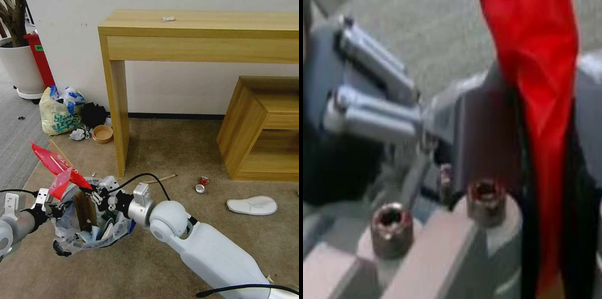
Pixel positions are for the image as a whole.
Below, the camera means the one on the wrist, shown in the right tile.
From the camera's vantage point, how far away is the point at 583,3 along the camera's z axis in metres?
0.971

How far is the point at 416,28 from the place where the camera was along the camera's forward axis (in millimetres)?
1039

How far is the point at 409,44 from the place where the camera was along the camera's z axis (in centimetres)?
100.3

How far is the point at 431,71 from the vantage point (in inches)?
36.68

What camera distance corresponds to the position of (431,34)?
3.317 feet

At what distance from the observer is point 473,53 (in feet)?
3.090
